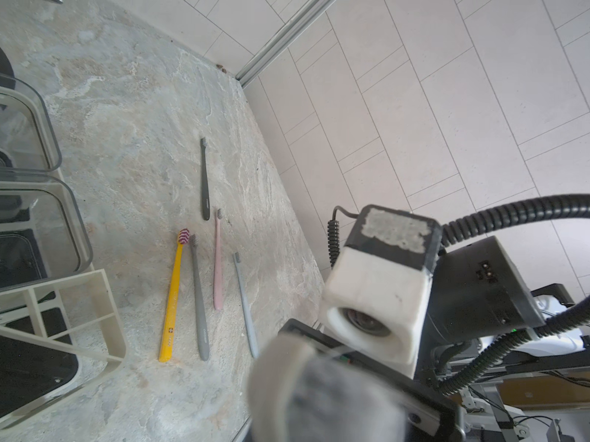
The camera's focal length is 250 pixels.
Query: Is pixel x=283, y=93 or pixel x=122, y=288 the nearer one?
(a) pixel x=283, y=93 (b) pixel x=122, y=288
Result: b
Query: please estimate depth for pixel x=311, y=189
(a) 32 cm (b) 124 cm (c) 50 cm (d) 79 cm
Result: d
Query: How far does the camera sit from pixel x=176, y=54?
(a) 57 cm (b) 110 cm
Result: a
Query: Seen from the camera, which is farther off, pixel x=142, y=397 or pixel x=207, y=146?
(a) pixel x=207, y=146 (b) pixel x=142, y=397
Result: a
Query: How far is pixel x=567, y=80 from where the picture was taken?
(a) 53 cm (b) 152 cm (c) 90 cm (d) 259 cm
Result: a
